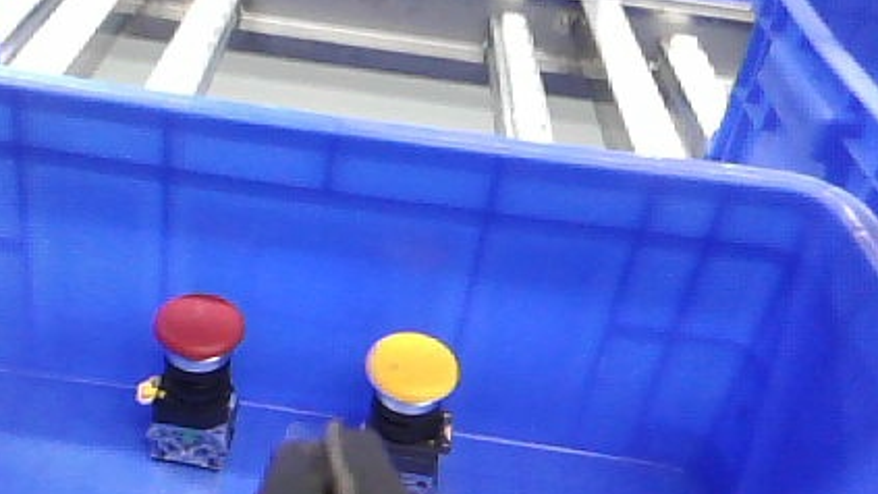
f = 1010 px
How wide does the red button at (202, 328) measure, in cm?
about 3.6 cm
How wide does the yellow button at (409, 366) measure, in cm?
about 3.7 cm
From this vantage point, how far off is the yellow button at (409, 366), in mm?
about 407 mm
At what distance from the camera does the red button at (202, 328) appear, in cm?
about 41.4 cm
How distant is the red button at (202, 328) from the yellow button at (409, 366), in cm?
about 8.5 cm
